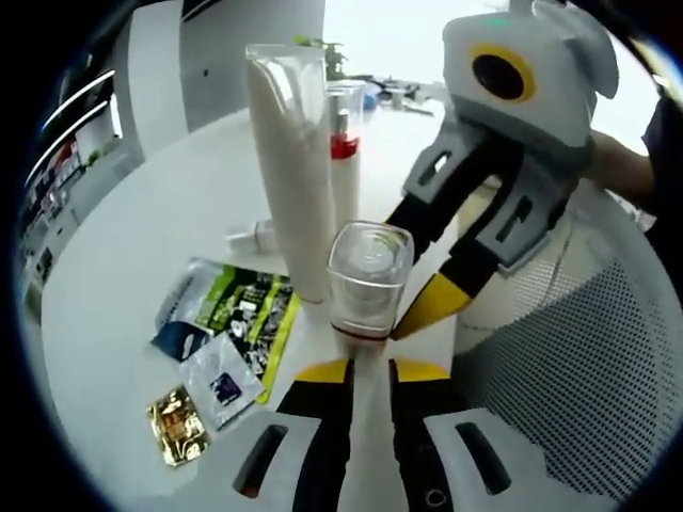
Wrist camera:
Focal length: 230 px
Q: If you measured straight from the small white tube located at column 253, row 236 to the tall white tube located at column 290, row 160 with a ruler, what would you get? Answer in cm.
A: Going straight from the small white tube located at column 253, row 236 to the tall white tube located at column 290, row 160 covers 15.7 cm.
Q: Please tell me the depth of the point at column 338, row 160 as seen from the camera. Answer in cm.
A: The camera sees the point at column 338, row 160 at a depth of 12.6 cm.
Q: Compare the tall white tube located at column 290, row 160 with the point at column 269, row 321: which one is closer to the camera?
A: The nearer to the camera, of the tall white tube located at column 290, row 160 and the point at column 269, row 321, is the tall white tube located at column 290, row 160.
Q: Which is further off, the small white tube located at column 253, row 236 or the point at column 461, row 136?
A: In this photo, of the small white tube located at column 253, row 236 and the point at column 461, row 136, the more distant one is the small white tube located at column 253, row 236.
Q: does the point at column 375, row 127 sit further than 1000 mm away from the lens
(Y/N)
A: N
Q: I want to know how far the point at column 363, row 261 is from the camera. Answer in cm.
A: The z-distance from the camera to the point at column 363, row 261 is 8.0 cm.
